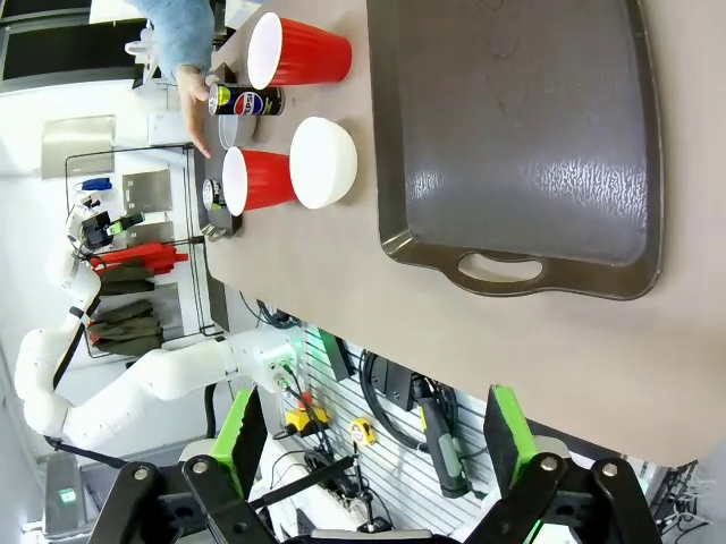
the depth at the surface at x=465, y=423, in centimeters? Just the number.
61.8
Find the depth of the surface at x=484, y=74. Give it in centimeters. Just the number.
31.7
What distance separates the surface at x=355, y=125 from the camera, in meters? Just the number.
0.482
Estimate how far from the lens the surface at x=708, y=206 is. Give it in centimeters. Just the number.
19.8
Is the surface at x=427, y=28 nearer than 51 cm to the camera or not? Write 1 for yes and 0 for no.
1
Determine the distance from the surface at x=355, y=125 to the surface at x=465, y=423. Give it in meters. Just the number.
0.474
